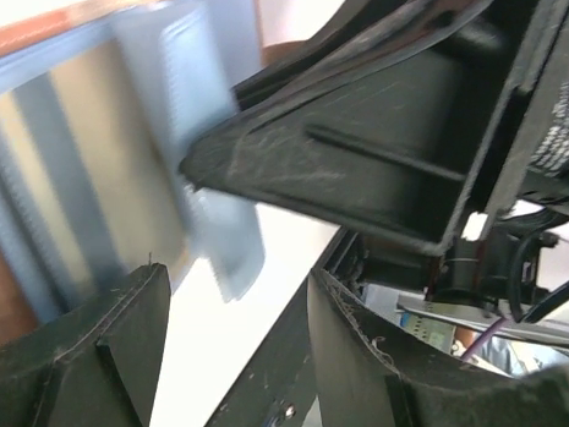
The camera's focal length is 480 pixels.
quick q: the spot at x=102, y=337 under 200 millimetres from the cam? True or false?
True
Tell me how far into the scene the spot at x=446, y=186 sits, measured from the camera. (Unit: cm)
14.8 centimetres
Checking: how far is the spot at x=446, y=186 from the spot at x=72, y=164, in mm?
108 millimetres
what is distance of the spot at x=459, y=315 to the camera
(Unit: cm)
39.8 centimetres
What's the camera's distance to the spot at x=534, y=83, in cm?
14.9 centimetres
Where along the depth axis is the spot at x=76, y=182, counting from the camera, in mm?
128 millimetres
